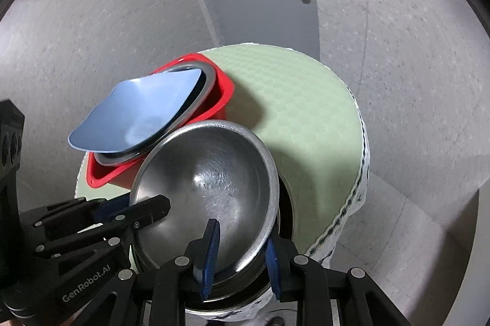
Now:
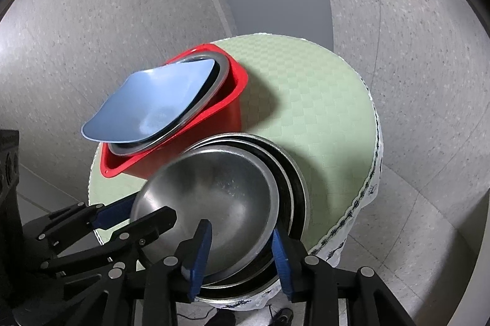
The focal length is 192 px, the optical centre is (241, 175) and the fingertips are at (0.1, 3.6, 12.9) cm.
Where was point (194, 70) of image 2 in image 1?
[181, 80]
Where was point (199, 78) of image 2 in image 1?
[185, 88]
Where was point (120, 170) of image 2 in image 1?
[106, 180]
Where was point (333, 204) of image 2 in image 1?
[320, 213]
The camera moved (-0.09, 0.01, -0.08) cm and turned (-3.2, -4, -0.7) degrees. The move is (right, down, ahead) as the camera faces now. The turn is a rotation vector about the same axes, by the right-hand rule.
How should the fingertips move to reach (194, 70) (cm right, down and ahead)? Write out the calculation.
Same point in image 1: (181, 80)
Lens distortion: too large to triangulate
Depth by eye ≈ 23.9 cm
Right of the camera ≈ -6.7 cm
Down from the camera ≈ -15.0 cm
Offset = (right, down, depth) - fingertips = (-6.7, -15.0, 23.9) - (0.1, 3.6, 12.9) = (-6.8, -18.6, 11.0) cm
Would closing now pinch that exact spot? no
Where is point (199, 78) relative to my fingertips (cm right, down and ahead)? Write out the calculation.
Same point in image 1: (185, 88)
Lens distortion: too large to triangulate
Depth by eye ≈ 23.1 cm
Right of the camera ≈ -5.7 cm
Down from the camera ≈ -13.2 cm
Offset = (right, down, depth) - fingertips = (-5.7, -13.2, 23.1) - (0.1, 3.6, 12.9) = (-5.8, -16.8, 10.2) cm
Would closing now pinch that exact spot? no
